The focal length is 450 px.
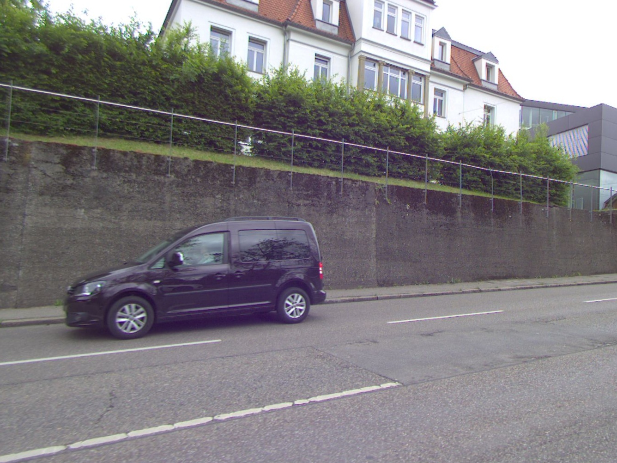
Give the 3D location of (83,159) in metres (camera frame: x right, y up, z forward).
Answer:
(-4.90, 1.51, 10.33)

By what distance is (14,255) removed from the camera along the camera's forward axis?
9.64 metres

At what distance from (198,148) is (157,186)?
145 inches

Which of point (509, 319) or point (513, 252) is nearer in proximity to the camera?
point (509, 319)

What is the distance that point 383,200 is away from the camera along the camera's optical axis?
45.7ft

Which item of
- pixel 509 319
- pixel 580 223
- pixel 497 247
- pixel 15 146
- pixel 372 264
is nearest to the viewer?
pixel 509 319

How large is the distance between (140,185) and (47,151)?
191 cm

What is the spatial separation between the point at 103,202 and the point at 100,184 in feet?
1.31

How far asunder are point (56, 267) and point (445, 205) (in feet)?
37.1

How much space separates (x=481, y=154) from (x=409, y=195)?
6.60 meters

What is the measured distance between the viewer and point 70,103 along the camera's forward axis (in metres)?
12.9

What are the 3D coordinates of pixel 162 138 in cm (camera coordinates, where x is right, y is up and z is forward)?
(-440, 271, 1416)

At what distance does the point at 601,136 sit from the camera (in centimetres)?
2934

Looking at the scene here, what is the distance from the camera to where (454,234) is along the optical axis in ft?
49.5

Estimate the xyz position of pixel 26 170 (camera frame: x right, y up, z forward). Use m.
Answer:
(-5.84, 1.22, 9.89)

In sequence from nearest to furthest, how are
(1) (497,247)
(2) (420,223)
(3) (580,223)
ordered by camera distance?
(2) (420,223)
(1) (497,247)
(3) (580,223)

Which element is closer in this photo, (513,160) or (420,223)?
(420,223)

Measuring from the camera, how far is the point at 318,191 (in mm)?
12913

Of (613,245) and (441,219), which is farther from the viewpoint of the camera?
(613,245)

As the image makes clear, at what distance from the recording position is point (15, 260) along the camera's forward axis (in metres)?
9.58

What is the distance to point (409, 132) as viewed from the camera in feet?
56.2

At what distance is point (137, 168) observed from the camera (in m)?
10.8

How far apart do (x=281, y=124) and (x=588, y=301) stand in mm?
10389
